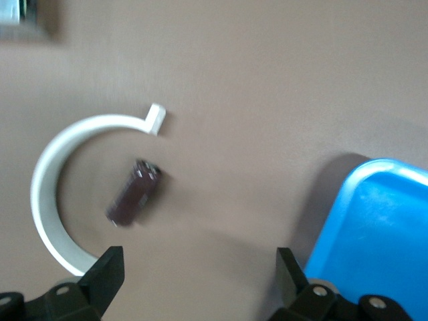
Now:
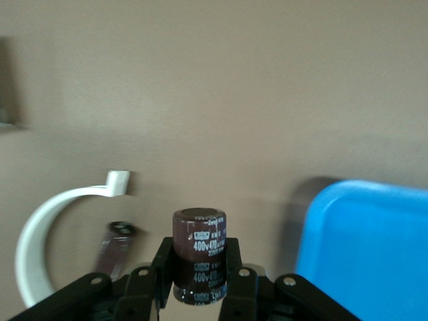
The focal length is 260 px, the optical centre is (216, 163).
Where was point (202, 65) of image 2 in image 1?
[266, 18]
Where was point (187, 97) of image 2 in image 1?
[243, 48]
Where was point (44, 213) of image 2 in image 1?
[72, 135]
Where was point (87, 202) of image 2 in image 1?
[116, 135]
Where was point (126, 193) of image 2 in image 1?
[159, 133]
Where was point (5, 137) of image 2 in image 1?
[38, 48]
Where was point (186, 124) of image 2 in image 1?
[236, 76]
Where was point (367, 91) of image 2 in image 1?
[417, 81]
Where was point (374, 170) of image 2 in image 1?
[405, 157]
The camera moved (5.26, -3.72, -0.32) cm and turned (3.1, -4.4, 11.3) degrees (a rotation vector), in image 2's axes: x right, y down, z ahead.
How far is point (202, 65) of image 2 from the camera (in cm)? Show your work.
Match in image 1: (266, 18)
Lens distortion: small
With the camera's turn undone = (266, 18) rotated by (-3.1, 4.4, -11.3) degrees = (257, 25)
Parallax in x = 257 - 202 = 55 px
Pixels from centre = 257 - 216 = 41 px
Depth = (focal length · move right - pixels from centre · move ahead) / parallax = (260 · 5.26 - 41 · (-0.32)) / 55 = (1367.6 - (-13.12)) / 55 = 1380.72 / 55 = 25.1 cm
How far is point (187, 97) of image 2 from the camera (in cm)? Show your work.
Match in image 1: (243, 48)
Lens distortion: small
With the camera's turn undone = (243, 48) rotated by (-3.1, 4.4, -11.3) degrees = (241, 59)
Parallax in x = 241 - 187 = 54 px
Pixels from centre = 241 - 216 = 25 px
Depth = (focal length · move right - pixels from centre · move ahead) / parallax = (260 · 5.26 - 25 · (-0.32)) / 54 = (1367.6 - (-8)) / 54 = 1375.6 / 54 = 25.5 cm
